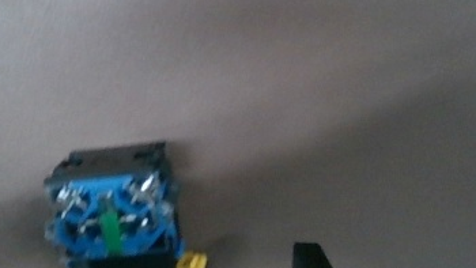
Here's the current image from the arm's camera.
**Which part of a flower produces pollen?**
The anther, which is part of the stamen, produces pollen.

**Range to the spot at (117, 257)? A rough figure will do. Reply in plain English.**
The camera's distance to the spot at (117, 257) comes out to 15 cm.

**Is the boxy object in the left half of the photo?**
Yes, the boxy object is in the left half of the photo.

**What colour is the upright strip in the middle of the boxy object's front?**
Green

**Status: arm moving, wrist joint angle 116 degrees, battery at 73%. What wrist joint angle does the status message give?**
The status message gives a wrist joint angle of 116 degrees.

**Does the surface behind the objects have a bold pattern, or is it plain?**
Plain, with no bold pattern

